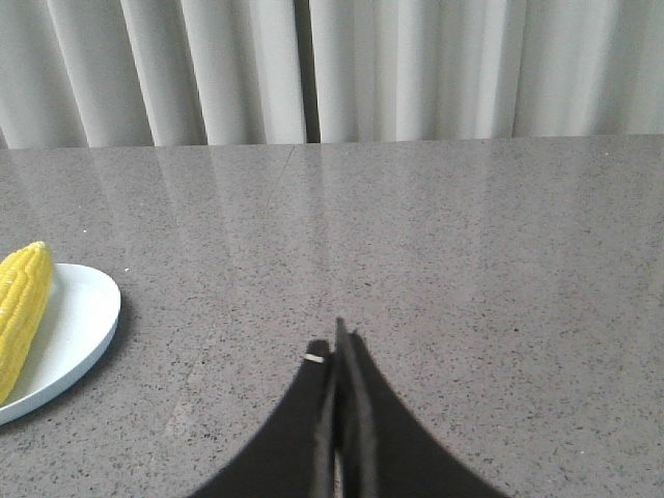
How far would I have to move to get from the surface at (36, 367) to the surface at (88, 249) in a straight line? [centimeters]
Roughly 17.9 centimetres.
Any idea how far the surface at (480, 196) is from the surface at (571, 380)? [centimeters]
Best guess: 28.0 centimetres.
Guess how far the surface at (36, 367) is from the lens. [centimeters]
That's 37.7 centimetres.
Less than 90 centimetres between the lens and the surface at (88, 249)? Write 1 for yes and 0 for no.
1
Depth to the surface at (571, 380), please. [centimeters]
It's about 34.2 centimetres away.
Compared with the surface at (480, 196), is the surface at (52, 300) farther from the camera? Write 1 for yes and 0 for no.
0
